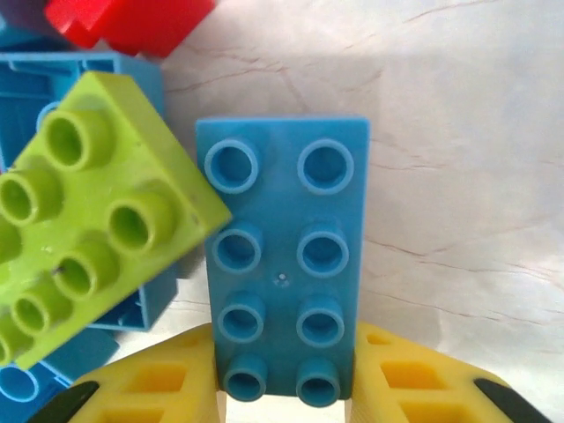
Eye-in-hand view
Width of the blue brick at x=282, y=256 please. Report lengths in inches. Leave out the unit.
1.2

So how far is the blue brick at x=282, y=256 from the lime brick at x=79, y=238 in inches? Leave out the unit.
1.5

